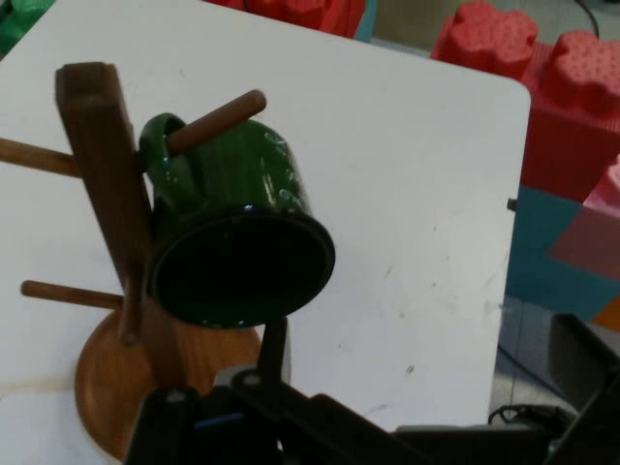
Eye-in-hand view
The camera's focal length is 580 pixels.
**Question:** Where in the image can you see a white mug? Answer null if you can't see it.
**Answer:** null

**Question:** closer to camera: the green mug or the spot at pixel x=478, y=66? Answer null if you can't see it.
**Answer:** the green mug

